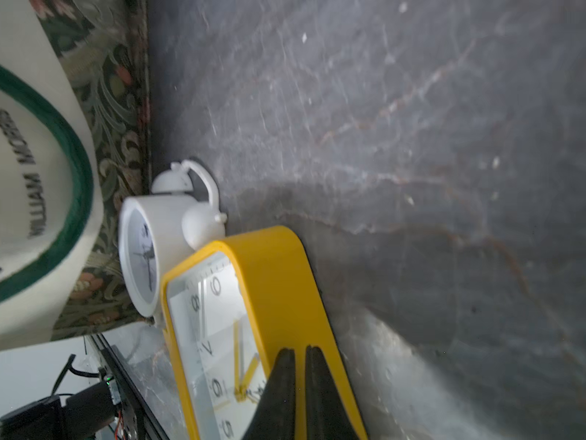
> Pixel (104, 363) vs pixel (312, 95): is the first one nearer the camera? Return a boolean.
false
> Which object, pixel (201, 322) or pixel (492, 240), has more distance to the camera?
Pixel (201, 322) lies farther out.
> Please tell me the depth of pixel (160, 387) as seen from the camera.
Pixel (160, 387) sits about 30.5 centimetres away.
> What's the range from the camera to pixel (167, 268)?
16.3 centimetres from the camera.
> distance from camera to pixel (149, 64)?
Estimated at 23.3 centimetres.
